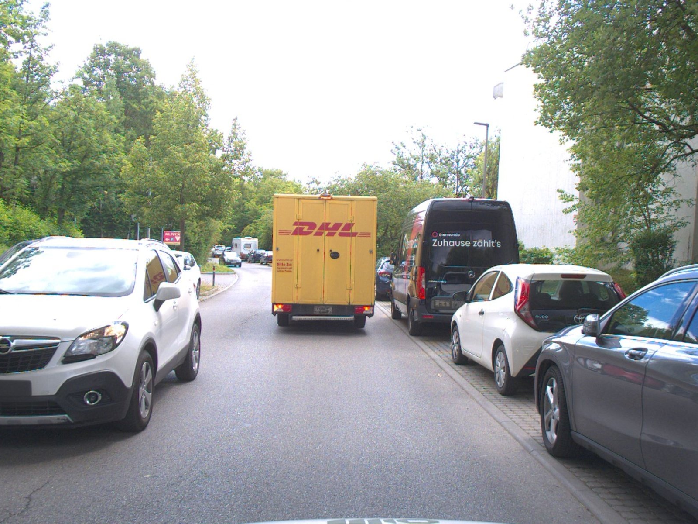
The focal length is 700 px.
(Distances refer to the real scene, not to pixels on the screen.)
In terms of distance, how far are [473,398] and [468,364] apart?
2.31 meters

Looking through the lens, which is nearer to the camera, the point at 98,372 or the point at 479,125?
the point at 98,372

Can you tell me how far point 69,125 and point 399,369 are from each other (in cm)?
2545

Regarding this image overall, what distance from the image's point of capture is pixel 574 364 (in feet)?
17.3

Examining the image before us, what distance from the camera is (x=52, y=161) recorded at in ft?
94.2

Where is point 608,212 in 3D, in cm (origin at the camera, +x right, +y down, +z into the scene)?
(684, -123, 1859)

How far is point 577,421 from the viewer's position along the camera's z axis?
525 cm

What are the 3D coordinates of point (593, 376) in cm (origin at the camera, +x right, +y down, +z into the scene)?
(171, 76, 494)

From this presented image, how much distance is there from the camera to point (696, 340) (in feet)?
12.7

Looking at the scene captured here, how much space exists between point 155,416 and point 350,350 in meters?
5.71

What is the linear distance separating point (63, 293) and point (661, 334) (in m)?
5.01

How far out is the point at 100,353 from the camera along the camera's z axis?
584 centimetres

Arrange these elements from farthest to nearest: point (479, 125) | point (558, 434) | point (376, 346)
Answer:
point (479, 125) → point (376, 346) → point (558, 434)

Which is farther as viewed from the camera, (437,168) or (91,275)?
(437,168)

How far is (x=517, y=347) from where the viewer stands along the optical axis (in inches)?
305

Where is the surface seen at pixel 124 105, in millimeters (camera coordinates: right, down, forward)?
(-13808, -9184, 43278)

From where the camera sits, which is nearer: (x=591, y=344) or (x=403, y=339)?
(x=591, y=344)

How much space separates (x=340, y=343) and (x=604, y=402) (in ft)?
27.5

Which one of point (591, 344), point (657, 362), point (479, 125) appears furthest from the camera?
point (479, 125)

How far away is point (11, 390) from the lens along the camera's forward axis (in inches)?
218

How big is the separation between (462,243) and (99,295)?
25.5ft

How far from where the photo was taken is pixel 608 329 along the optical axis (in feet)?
15.8

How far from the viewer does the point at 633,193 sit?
17127 mm
